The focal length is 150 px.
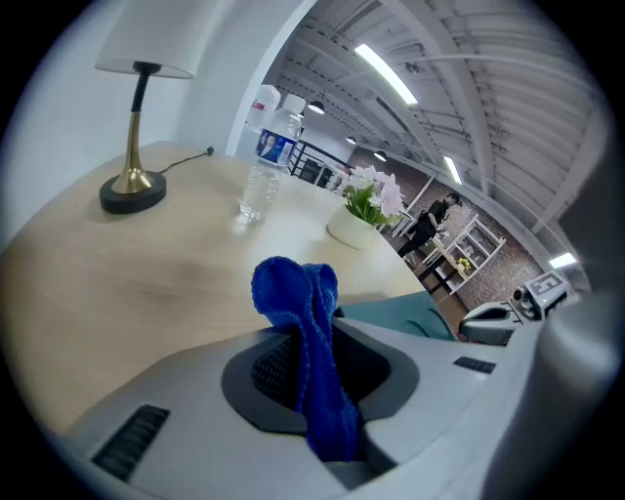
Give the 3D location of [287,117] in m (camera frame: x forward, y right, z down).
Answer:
(0.185, -0.040, -0.202)

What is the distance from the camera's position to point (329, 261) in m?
0.296

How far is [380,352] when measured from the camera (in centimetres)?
5.6

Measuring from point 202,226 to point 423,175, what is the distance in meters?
5.843

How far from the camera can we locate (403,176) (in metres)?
4.468

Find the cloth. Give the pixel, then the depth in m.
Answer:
(309, 333), 0.084 m

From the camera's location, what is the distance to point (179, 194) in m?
0.221

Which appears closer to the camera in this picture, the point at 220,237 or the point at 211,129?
the point at 220,237

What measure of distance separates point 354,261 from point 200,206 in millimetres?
344

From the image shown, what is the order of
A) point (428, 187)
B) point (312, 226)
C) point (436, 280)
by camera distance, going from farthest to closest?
1. point (428, 187)
2. point (436, 280)
3. point (312, 226)

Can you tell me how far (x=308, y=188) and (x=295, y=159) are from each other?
322.0 centimetres

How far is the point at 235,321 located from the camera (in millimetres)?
135

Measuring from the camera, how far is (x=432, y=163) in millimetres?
3632

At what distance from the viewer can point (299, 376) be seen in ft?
0.270

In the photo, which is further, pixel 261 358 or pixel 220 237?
pixel 220 237

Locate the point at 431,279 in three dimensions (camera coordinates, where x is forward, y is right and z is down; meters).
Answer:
(2.975, 2.838, 0.797)

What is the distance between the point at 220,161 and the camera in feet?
1.403

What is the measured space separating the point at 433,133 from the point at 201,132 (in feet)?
14.614
